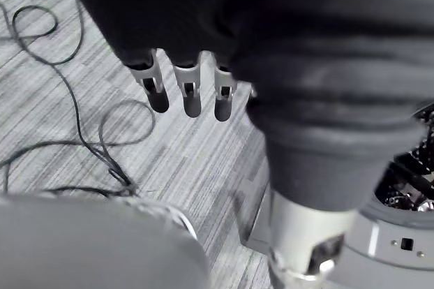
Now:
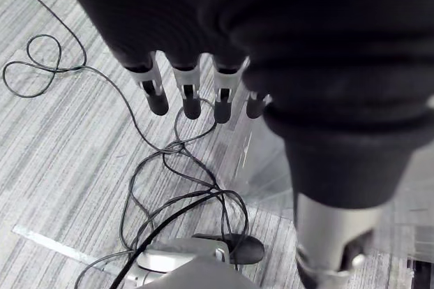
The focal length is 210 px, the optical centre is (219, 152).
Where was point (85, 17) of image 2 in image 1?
hidden
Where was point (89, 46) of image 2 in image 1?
hidden
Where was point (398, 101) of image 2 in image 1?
on the gripper
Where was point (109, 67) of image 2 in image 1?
hidden
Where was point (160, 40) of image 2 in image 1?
on the gripper
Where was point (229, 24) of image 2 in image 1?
on the gripper
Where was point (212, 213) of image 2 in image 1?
[227, 246]
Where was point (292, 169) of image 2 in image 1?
on the gripper
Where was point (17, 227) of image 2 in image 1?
hidden
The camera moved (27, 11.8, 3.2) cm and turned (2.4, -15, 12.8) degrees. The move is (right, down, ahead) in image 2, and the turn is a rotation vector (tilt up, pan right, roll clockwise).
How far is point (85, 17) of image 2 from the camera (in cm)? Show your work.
In image 1: hidden, so can't triangulate
Depth by eye ≈ 73.3 cm
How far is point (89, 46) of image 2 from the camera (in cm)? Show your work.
In image 1: hidden, so can't triangulate
Depth by eye ≈ 69.8 cm
